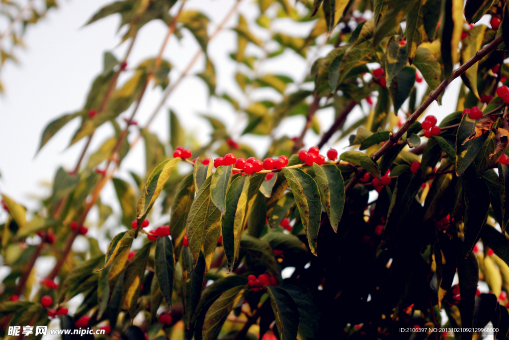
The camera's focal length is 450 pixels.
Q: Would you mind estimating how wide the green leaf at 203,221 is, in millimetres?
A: 18 mm.
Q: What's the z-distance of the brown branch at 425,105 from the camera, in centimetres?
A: 24 cm.
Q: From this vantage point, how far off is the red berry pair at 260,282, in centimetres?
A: 30 cm.
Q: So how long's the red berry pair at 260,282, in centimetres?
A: 2 cm.
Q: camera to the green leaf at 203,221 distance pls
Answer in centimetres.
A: 25 cm.
